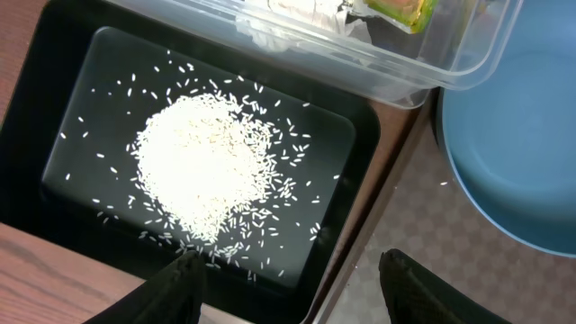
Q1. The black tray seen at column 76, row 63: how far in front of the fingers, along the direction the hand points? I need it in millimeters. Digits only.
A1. 195

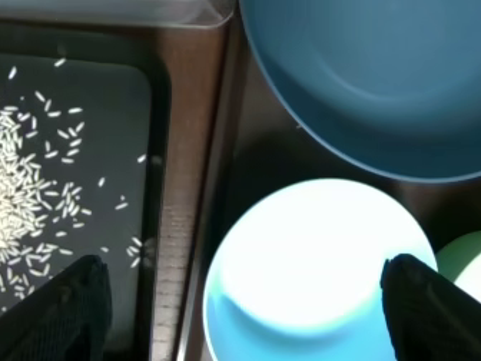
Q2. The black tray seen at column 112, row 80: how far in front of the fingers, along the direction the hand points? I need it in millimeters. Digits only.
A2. 165

